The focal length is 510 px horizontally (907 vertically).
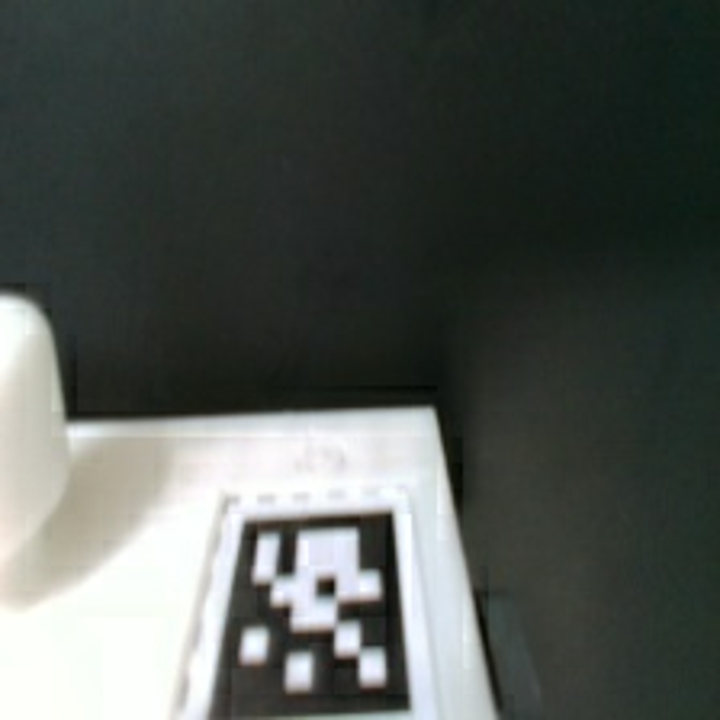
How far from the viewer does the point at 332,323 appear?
89mm

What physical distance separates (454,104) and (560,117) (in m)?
0.018

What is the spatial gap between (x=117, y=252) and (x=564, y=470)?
82mm

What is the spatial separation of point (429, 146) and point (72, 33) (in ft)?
0.186

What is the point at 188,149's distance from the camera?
0.083 metres

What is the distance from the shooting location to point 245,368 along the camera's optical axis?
9.0 centimetres

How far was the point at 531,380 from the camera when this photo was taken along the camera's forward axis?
0.092 metres

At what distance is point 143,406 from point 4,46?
0.038 metres

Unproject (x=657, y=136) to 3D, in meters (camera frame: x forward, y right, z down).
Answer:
(0.084, 0.048, -0.020)

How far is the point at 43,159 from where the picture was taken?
0.082 m

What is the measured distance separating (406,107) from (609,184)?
35 millimetres

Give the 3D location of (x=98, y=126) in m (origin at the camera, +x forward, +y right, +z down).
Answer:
(0.082, -0.043, -0.020)

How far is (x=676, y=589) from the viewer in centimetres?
10.1

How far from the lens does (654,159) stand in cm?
8.5

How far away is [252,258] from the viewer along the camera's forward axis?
0.086 meters

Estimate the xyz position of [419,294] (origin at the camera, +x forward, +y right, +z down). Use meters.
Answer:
(0.088, 0.009, -0.006)

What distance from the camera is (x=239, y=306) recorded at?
0.288 feet

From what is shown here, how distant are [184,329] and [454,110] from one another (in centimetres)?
5.0
